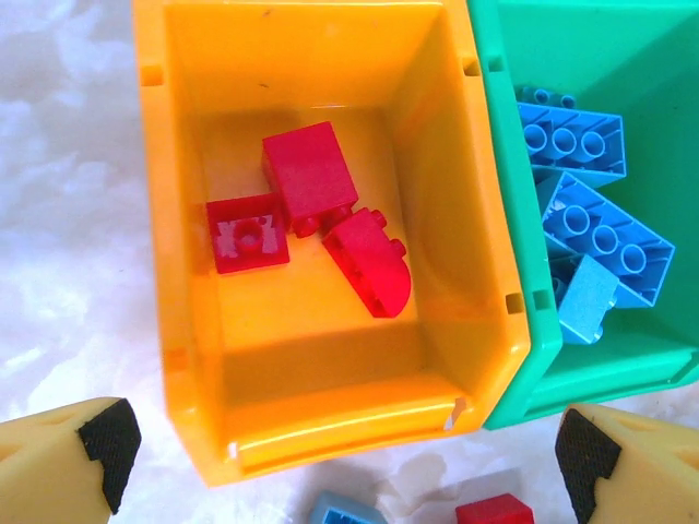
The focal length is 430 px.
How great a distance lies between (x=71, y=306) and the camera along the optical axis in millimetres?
194

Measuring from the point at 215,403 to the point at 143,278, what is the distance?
0.077 m

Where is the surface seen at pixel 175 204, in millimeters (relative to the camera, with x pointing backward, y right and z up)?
(-132, -51, 19)

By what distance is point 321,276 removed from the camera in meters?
0.215

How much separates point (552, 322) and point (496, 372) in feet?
0.088

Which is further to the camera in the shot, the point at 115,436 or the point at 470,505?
the point at 470,505

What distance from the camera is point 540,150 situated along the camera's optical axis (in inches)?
7.81

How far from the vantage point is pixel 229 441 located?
157mm

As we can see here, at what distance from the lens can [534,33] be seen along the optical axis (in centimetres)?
18.4

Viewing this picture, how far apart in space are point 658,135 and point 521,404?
0.149 m

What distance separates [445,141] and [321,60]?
0.063 m

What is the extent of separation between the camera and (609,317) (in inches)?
9.49

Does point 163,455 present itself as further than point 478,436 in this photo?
No

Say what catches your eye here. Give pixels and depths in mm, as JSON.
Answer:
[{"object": "green plastic bin", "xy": [508, 164], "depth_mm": 155}]

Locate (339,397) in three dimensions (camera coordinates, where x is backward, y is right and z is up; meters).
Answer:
(-0.192, -0.001, -0.059)

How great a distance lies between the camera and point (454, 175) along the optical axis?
0.165 metres

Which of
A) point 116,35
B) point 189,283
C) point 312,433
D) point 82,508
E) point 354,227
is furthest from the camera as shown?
point 116,35

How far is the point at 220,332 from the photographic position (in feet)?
0.650
